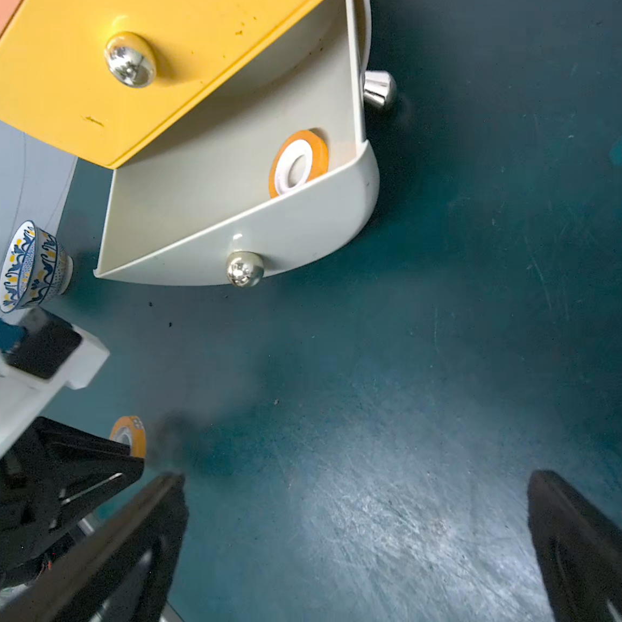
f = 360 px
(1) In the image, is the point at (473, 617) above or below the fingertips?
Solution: Below.
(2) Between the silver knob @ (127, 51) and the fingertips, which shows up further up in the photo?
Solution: The silver knob @ (127, 51).
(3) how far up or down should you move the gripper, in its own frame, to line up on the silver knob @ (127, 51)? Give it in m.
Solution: 0.11m up.
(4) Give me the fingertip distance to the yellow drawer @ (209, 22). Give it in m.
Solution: Approx. 0.21m.
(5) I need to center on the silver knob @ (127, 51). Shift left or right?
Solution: Left.
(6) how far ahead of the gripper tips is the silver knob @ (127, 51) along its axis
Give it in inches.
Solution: Approx. 6in.
